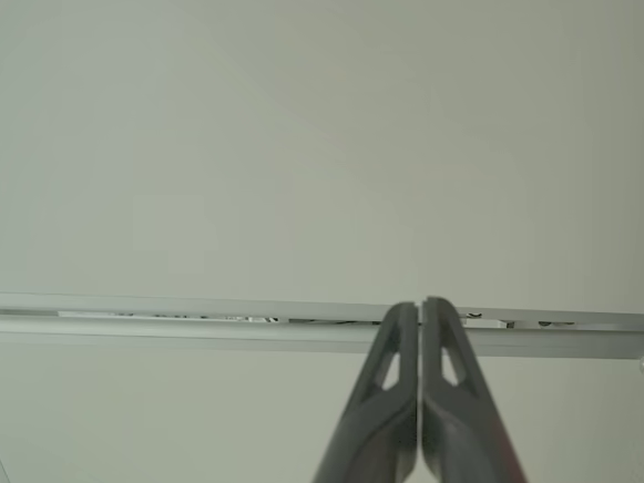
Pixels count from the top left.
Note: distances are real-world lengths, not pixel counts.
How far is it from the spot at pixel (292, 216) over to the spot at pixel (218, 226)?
It comes to 3.9 inches.
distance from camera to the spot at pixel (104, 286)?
Depth: 32.3 inches.
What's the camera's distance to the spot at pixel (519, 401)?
Looks like 29.4 inches.
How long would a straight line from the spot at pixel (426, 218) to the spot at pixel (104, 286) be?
The distance is about 18.2 inches.
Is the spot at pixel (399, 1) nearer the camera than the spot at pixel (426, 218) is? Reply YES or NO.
YES
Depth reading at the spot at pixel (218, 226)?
It's about 29.3 inches away.
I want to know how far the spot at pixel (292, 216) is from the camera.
28.2 inches.
